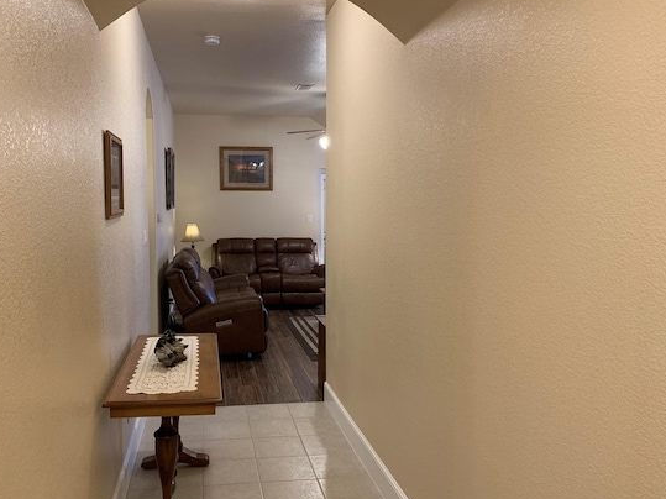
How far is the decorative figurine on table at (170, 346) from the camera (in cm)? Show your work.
Edges: (159, 337), (183, 361)
True size: about 15.7 cm
Size in pixels = sqrt((183 - 159)^2 + (361 - 337)^2) = 34 px
Focal length: about 560 px
Depth = focal length * true size / size in pixels = 560 * 15.7 / 34 = 258.6 cm
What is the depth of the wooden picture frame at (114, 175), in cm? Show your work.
Edges: (110, 130), (112, 218)
True size: about 38.5 cm
Size in pixels = sqrt((112 - 110)^2 + (218 - 130)^2) = 88 px
Depth = focal length * true size / size in pixels = 560 * 38.5 / 88 = 245.0 cm
